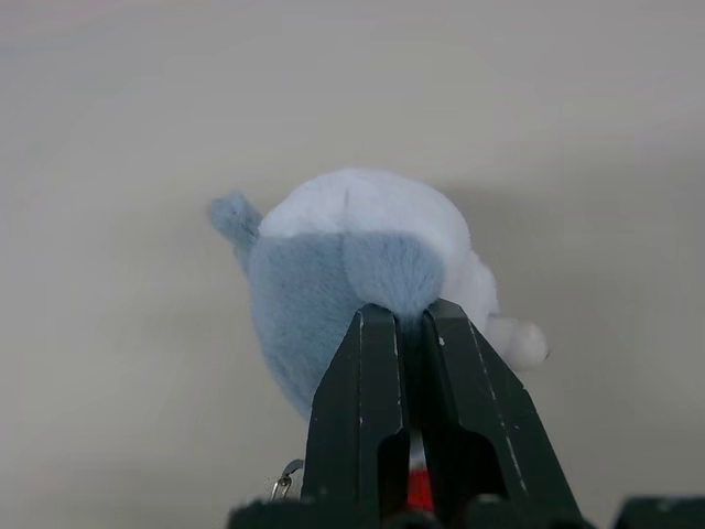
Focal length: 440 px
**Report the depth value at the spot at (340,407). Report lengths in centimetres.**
6.3 cm

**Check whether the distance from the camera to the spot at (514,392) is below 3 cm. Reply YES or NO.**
NO

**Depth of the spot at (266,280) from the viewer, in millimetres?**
109 mm

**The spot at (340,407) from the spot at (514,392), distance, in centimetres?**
2.7 cm

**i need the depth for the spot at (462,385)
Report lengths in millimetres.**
66 mm

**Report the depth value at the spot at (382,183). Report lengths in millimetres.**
107 mm

